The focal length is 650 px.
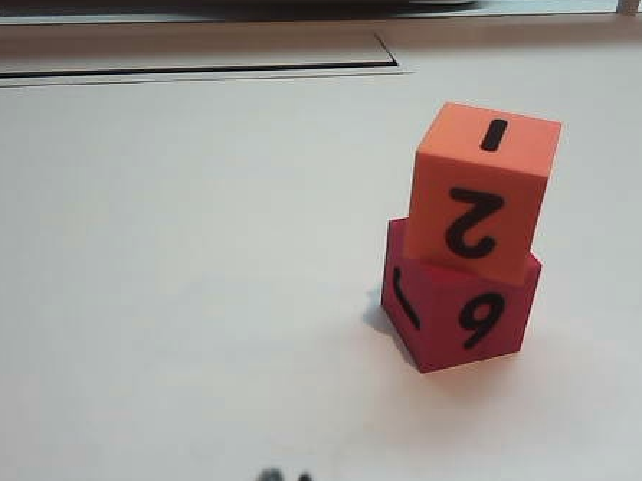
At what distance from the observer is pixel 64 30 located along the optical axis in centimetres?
65.1

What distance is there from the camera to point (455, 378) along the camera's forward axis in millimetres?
288

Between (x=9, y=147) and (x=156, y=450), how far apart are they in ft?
0.937

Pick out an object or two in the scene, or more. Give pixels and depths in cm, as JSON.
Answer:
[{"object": "red block", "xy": [462, 308], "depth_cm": 27.4}]

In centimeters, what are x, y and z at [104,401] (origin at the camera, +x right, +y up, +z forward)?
(-8.9, -6.6, 27.6)

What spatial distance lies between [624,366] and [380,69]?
1.238 feet

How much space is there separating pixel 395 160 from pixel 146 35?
0.331 metres

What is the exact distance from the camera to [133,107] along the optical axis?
51.3 cm

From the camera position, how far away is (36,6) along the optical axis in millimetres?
644

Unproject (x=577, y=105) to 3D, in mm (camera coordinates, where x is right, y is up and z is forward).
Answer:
(214, 112, 537)

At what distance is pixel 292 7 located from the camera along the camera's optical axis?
0.718 metres

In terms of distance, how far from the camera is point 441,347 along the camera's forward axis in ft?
0.934

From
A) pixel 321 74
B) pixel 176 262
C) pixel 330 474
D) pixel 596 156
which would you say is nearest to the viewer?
pixel 330 474

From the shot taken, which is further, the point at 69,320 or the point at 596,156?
the point at 596,156

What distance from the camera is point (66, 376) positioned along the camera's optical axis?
11.28 inches

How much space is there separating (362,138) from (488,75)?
0.180m

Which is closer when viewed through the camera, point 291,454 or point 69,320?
point 291,454

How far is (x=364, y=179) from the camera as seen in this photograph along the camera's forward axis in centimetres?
43.1
